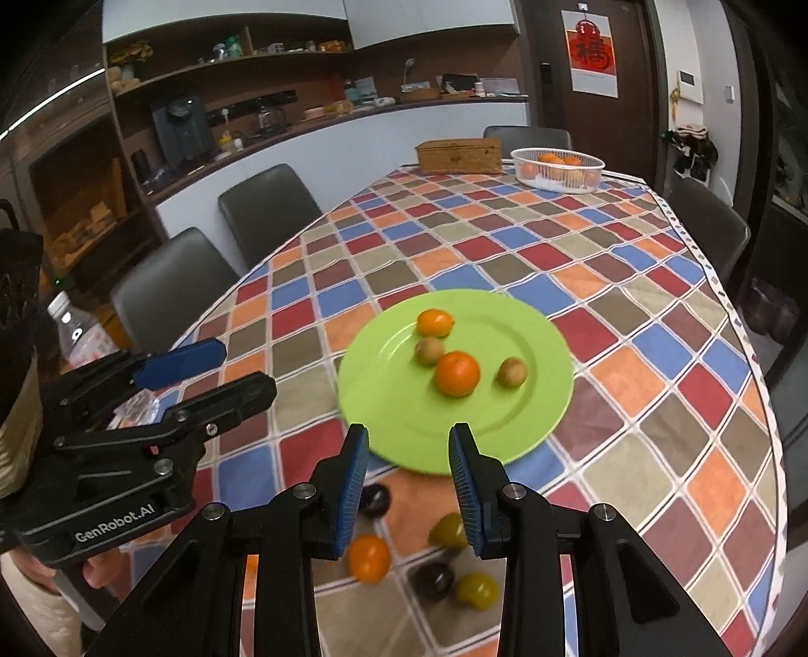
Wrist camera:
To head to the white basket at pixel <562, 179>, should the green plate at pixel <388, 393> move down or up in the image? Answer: up
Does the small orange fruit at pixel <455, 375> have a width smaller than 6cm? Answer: Yep
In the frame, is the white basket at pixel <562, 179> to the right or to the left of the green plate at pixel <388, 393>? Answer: right
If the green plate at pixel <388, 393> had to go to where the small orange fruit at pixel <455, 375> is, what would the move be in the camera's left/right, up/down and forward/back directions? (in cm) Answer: 5.8 right / 1.9 up / 3.0 back
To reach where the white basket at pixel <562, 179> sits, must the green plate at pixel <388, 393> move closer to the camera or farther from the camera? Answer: farther
